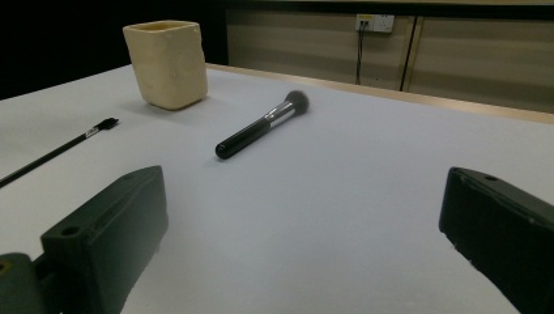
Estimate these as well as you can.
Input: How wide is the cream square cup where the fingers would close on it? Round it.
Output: 10 cm
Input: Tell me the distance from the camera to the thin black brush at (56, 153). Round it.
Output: 32 cm
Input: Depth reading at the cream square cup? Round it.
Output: 37 cm
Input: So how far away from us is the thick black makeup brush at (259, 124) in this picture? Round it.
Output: 33 cm
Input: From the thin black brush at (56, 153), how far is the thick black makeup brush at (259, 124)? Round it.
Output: 23 cm
